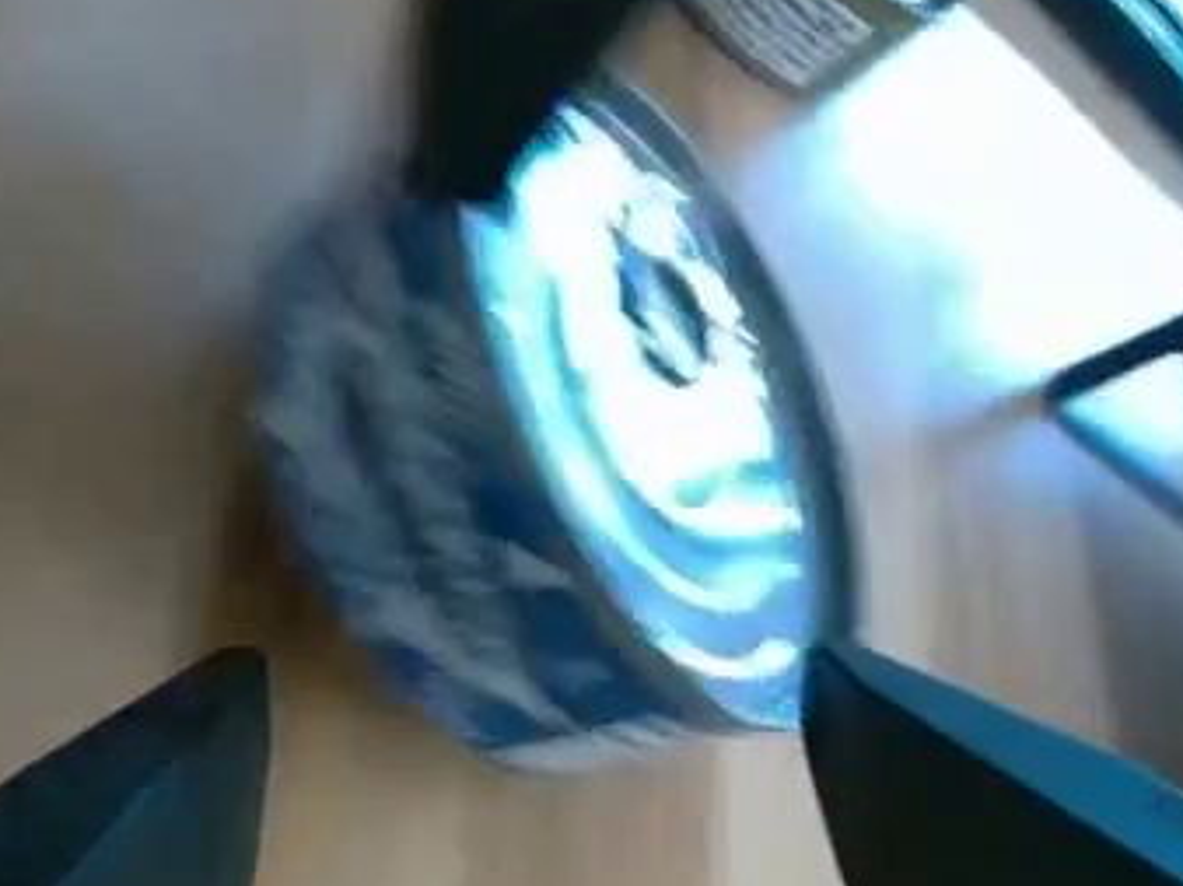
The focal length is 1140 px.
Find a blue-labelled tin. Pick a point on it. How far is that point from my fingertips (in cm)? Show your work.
Where the fingertips would meet: at (555, 689), depth ≈ 10.9 cm
Blue-labelled tin: at (544, 421), depth ≈ 10.9 cm
Forward = object depth − fingertip depth = 10.9 − 10.9 = 0.0 cm
Right of the fingertips ≈ -0.1 cm
Down from the fingertips ≈ -2.6 cm
Distance = √(forward² + right² + down²) = √(0.0² + (-0.1)² + (-2.6)²) = 2.6 cm
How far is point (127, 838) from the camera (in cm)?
7.0
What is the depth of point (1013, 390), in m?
0.289
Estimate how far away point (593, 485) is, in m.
0.112
